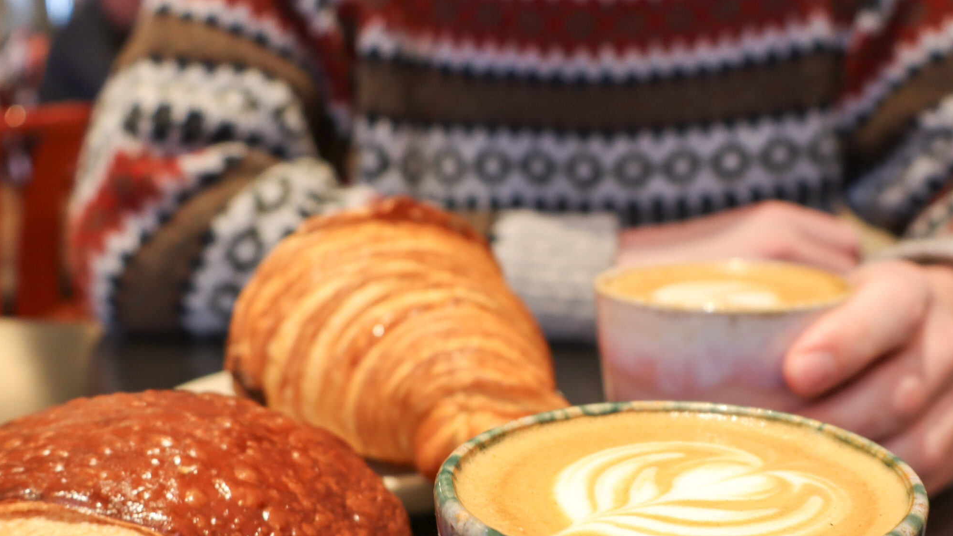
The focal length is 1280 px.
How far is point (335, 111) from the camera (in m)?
0.725
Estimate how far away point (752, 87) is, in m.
0.716
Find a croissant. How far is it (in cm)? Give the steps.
Position in the image: (388, 334)
Opposite edges: (239, 297), (553, 373)
Apparent size = √((553 - 239)² + (373 - 297)²) = 323 px
Actual size ≈ 10.5 cm
Depth = focal length × actual size / apparent size = 1280 × 10.5 / 323 = 41.6 cm
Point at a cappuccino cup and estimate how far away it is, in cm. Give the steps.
Position in the image: (708, 327)
Opposite edges: (597, 342), (848, 293)
Apparent size = √((848 - 597)² + (342 - 293)²) = 256 px
Actual size ≈ 8.0 cm
Depth = focal length × actual size / apparent size = 1280 × 8.0 / 256 = 40.0 cm
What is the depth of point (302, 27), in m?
0.681
